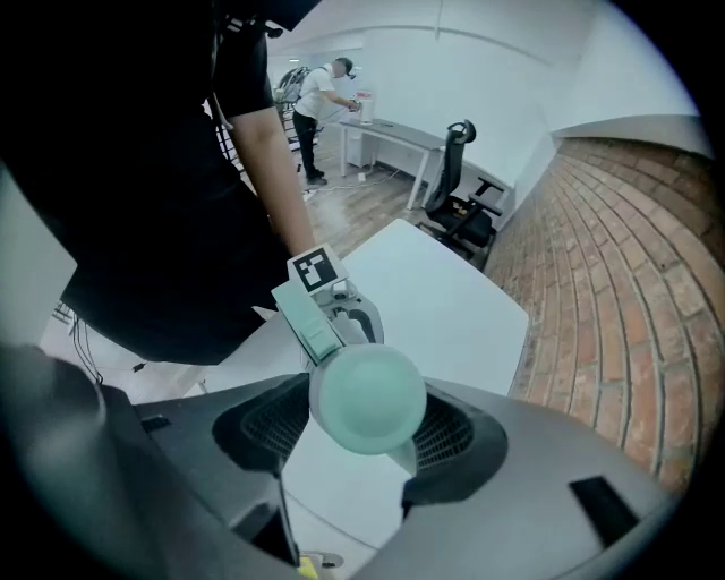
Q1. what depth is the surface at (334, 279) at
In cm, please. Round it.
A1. Somewhere near 25cm.

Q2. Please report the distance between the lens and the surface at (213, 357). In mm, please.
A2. Roughly 295mm from the viewpoint.

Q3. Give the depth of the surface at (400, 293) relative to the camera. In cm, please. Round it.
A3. Approximately 45cm.

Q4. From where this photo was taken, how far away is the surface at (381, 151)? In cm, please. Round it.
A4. 217cm or so.

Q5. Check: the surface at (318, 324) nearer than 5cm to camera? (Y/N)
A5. N

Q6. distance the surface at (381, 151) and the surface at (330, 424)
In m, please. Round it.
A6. Somewhere around 3.11m.

